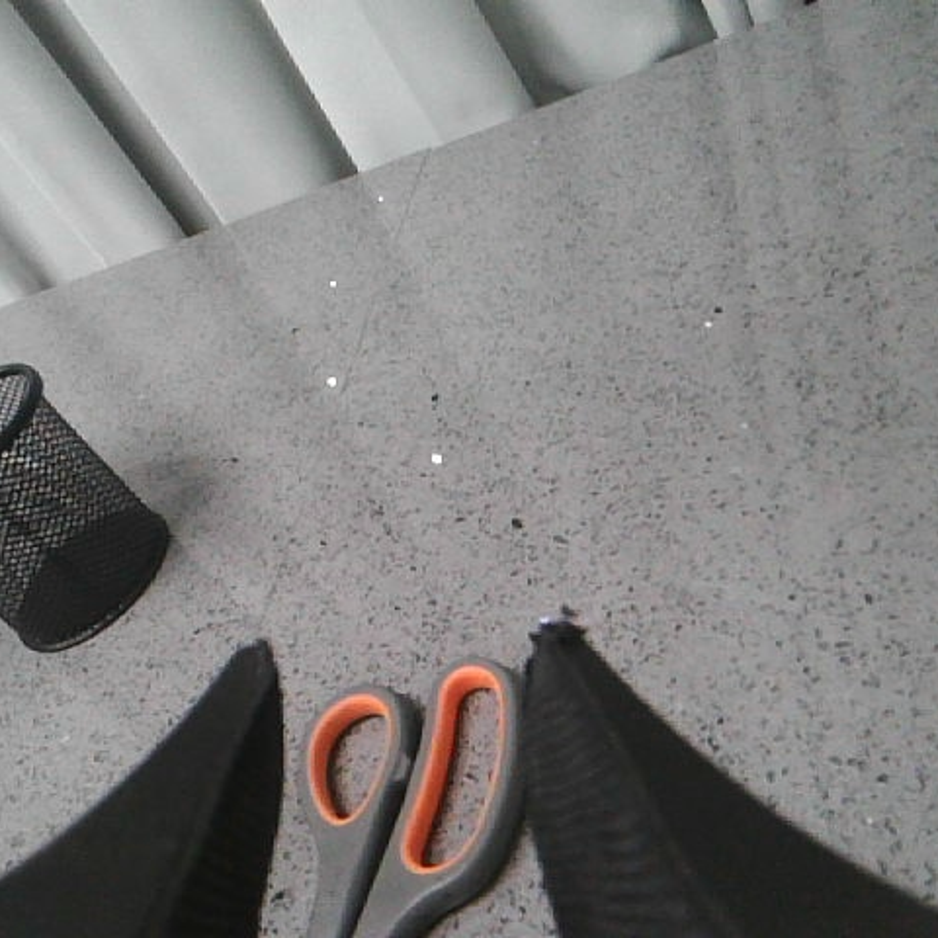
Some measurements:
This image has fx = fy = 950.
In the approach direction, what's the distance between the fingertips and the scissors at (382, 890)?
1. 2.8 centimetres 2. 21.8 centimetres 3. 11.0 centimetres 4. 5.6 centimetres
3
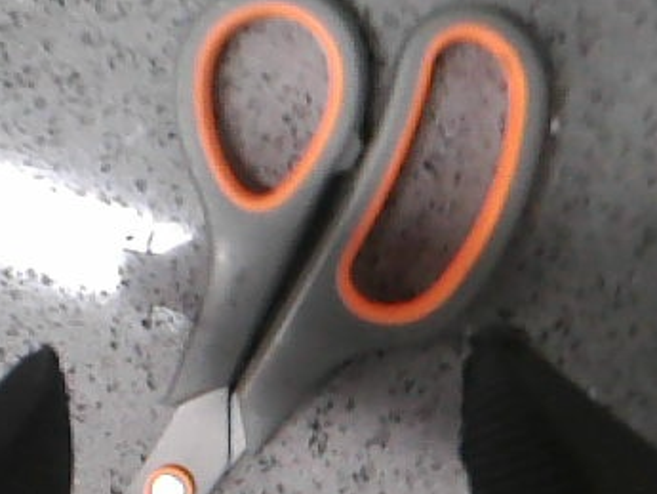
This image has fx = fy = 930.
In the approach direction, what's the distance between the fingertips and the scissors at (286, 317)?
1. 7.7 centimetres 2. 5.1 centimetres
1
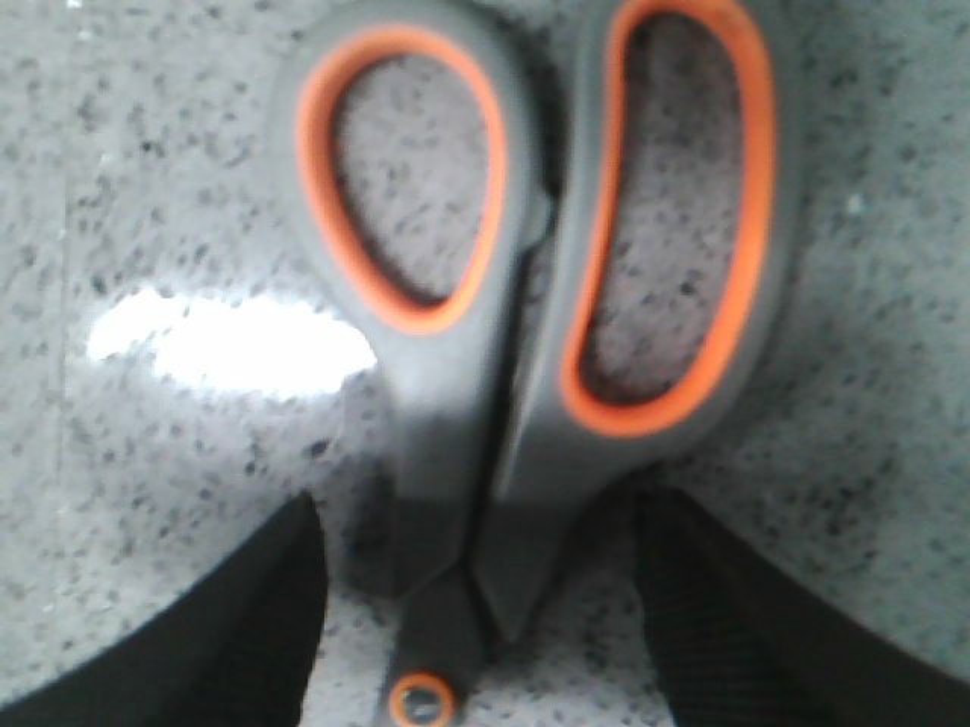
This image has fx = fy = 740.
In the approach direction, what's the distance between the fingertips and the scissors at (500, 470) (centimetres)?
0.8 centimetres.
